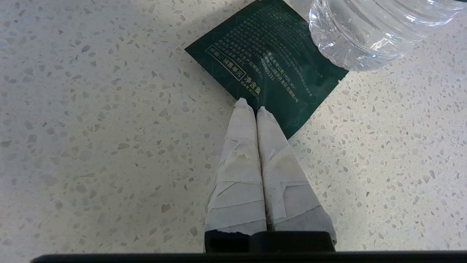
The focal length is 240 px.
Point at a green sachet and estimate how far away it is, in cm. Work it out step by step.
Location: (266, 69)
Endpoints: (228, 18), (318, 106)
Apparent size = √((318 − 228)² + (106 − 18)²) = 126 px
True size ≈ 7.5 cm
Depth = focal length × true size ÷ apparent size = 240 × 7.5 ÷ 126 = 14.3 cm
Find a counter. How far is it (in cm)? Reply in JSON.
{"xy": [91, 128], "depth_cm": 10.9}
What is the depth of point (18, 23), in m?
0.114
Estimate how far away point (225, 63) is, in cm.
12.8
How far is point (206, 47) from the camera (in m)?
0.129
